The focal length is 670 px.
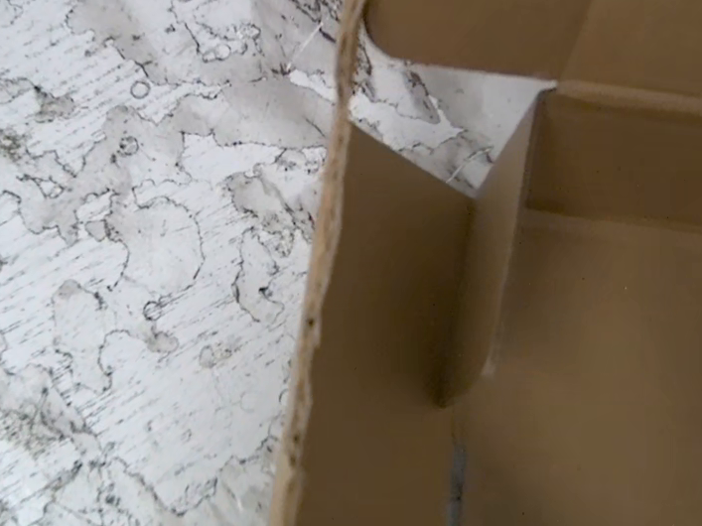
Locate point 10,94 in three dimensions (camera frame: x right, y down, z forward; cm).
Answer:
(-9.5, -4.4, 17.5)

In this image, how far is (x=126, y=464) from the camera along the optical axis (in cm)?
15.6

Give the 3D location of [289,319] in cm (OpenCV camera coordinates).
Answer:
(-1.7, 1.3, 17.0)

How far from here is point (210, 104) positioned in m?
0.18

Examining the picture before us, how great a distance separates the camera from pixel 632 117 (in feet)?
0.43

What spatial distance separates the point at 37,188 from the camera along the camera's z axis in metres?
0.17

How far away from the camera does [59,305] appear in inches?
6.41

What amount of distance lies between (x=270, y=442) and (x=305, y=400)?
0.08 m

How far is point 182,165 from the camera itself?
17.7 centimetres

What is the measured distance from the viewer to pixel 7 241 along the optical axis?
165 millimetres

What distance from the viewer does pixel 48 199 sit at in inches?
6.67

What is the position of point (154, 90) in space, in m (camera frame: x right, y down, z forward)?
(-0.056, -0.045, 0.181)

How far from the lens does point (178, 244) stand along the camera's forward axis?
0.561ft
